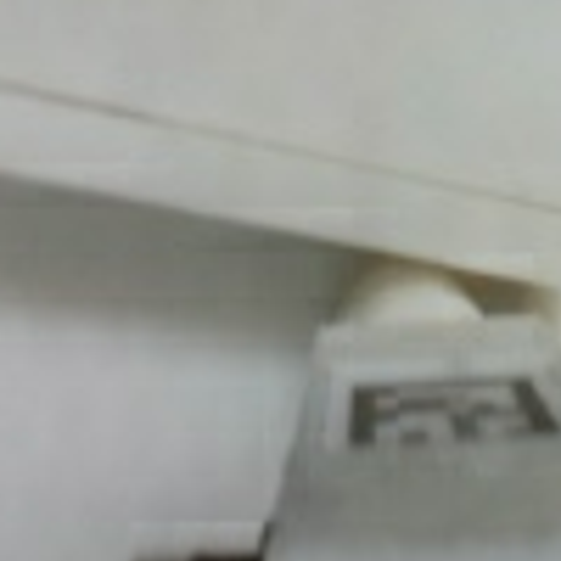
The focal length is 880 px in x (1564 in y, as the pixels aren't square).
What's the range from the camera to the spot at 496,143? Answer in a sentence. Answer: The spot at 496,143 sits about 0.129m away.
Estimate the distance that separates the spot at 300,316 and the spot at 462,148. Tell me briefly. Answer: Close to 0.040m.
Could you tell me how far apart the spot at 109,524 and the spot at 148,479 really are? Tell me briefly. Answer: Straight line: 0.008m.
